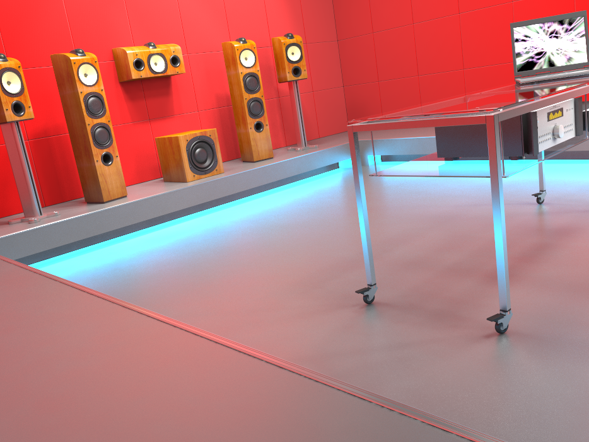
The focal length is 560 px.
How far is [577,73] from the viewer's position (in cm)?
243

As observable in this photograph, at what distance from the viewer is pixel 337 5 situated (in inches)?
239

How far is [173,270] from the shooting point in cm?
293

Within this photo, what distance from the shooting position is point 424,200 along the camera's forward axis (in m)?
3.61

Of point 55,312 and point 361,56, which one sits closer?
point 55,312

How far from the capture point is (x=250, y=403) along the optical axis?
1.10 metres

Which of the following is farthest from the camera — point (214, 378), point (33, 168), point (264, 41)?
point (264, 41)

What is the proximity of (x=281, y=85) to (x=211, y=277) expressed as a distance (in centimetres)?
339

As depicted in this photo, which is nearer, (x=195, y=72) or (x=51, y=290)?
(x=51, y=290)

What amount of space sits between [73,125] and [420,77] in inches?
133

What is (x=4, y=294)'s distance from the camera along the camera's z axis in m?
2.09

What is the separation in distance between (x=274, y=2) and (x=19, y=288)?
14.0ft

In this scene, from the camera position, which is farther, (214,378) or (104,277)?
(104,277)

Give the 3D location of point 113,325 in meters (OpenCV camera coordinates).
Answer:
(-0.52, 0.30, 1.61)

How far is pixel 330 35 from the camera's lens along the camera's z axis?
20.1ft

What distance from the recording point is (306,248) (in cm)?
296

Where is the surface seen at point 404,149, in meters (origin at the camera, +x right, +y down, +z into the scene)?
(0.98, -0.64, 4.99)

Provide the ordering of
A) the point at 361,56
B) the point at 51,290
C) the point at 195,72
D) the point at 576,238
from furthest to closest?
the point at 361,56 > the point at 195,72 > the point at 576,238 > the point at 51,290

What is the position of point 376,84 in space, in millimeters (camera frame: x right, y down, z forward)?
(881, -1459, 5989)

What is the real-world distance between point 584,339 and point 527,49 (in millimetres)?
1628

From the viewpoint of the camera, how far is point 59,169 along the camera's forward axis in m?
4.21

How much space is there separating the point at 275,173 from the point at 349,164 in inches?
39.6

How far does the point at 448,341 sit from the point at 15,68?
3.10 metres
